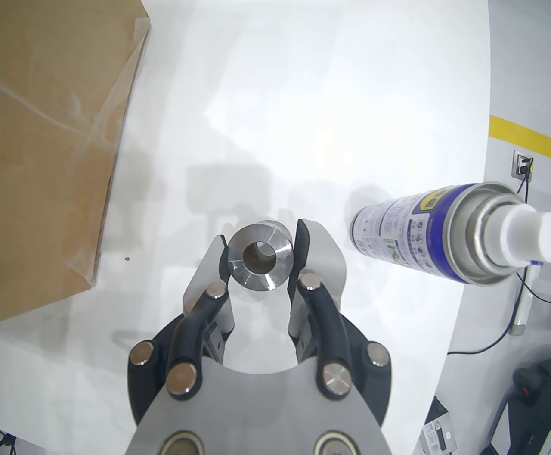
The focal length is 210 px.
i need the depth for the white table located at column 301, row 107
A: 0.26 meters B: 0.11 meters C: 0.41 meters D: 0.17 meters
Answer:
D
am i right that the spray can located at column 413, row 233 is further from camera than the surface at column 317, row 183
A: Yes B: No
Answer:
B
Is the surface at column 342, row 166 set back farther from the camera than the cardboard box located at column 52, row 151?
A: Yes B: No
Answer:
A
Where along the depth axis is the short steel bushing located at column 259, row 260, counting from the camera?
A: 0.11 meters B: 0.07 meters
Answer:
A
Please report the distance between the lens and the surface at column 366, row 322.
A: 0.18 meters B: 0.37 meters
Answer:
A
